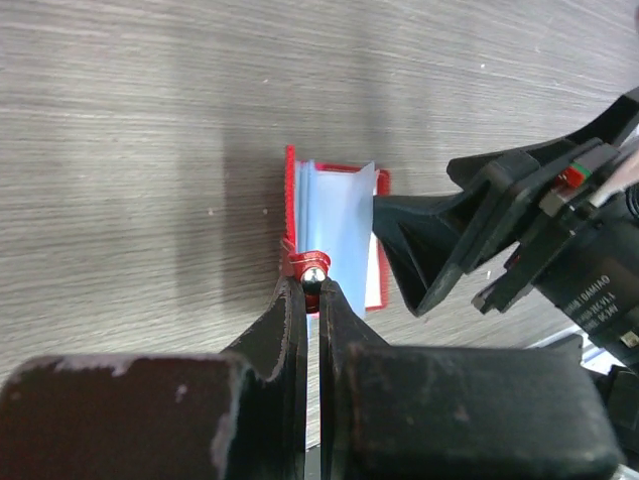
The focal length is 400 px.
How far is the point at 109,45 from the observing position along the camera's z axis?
0.189 meters

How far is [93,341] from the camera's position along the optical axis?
0.198 m

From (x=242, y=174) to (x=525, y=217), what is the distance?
6.01 inches

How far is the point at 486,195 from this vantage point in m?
0.151

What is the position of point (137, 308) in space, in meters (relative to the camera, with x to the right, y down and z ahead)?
(-0.097, 0.036, 0.209)

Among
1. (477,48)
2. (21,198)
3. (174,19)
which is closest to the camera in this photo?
(21,198)

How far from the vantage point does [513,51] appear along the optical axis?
14.72 inches

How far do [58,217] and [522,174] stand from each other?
0.201 metres

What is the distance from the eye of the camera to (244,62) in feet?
0.749

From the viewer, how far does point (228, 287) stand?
9.31 inches

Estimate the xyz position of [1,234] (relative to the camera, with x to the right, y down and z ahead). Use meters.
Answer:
(-0.141, -0.002, 0.174)

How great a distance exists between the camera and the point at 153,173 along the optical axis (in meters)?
0.207

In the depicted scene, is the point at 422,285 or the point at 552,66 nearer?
the point at 422,285

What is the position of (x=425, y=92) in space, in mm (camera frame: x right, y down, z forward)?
(84, -117, 313)

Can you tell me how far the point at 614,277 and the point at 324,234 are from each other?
14.1 centimetres

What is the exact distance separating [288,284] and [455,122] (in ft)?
0.871

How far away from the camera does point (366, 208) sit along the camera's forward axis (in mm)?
243

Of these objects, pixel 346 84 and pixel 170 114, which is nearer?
pixel 170 114

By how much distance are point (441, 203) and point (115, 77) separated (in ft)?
0.549

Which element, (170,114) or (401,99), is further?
(401,99)

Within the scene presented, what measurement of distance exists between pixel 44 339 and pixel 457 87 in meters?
0.337

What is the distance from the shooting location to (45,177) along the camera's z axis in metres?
0.181

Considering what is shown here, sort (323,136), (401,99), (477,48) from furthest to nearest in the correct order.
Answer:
1. (477,48)
2. (401,99)
3. (323,136)
